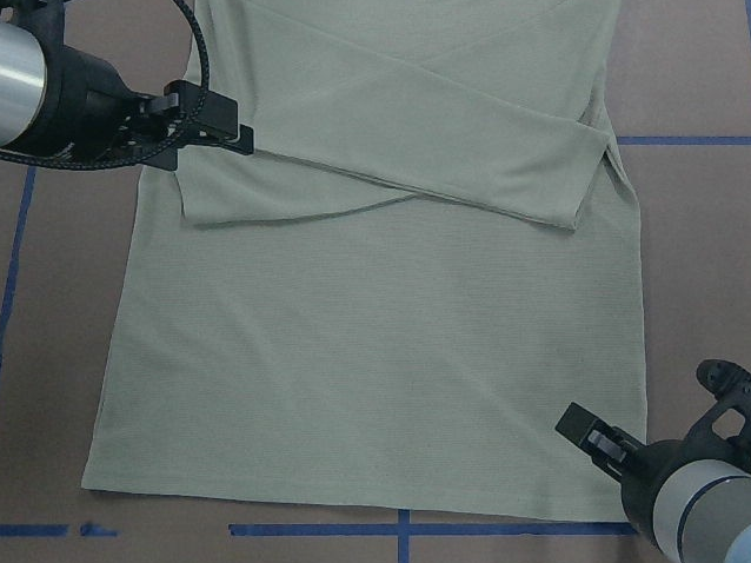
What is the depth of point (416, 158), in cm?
88.1
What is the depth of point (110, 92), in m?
0.533
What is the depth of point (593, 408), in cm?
79.5
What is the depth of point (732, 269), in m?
0.852
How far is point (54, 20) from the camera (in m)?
0.508
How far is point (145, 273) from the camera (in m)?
0.836
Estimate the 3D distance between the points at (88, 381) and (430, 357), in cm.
33.3
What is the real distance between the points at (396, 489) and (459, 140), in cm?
36.9
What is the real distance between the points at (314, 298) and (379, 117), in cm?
21.6
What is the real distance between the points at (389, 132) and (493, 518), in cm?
41.0
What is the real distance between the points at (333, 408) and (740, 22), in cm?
64.0
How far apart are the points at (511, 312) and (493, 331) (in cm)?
2.6
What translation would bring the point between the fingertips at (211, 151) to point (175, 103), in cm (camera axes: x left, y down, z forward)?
-0.8, -1.9, -11.9
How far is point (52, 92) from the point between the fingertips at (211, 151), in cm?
17.5
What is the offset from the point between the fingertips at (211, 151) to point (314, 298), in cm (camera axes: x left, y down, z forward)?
-6.1, 13.1, 16.3
